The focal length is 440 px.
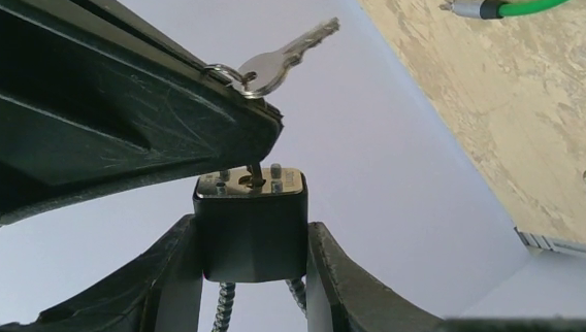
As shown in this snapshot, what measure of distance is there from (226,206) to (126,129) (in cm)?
3.4

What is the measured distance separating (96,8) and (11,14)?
0.090 feet

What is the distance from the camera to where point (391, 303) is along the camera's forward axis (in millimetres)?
80

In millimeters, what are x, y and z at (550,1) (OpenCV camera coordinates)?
(231, -148, 398)

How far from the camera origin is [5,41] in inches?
3.98

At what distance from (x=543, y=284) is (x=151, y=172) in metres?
0.76

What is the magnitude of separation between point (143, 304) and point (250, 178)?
60 mm

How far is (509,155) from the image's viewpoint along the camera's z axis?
2.086 feet

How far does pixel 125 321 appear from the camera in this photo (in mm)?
67

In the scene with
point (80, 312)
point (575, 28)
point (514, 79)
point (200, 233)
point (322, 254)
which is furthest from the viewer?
point (514, 79)

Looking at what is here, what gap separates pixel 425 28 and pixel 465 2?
0.443 ft

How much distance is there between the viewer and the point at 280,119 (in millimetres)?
122

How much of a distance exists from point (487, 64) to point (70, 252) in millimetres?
666

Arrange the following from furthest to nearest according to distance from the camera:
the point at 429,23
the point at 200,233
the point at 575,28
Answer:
1. the point at 429,23
2. the point at 575,28
3. the point at 200,233

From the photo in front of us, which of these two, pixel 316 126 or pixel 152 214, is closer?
pixel 152 214

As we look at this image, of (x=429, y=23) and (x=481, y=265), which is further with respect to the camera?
(x=481, y=265)

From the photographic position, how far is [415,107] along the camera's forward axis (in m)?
0.79

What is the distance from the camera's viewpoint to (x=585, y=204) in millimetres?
558

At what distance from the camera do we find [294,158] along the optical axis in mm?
759

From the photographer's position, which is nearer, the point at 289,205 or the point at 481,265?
the point at 289,205

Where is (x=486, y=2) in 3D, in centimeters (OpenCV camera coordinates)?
(20.0, -16.9, 45.8)

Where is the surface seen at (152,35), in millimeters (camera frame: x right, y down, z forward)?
(-39, -36, 121)

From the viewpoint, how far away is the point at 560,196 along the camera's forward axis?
59.1 centimetres
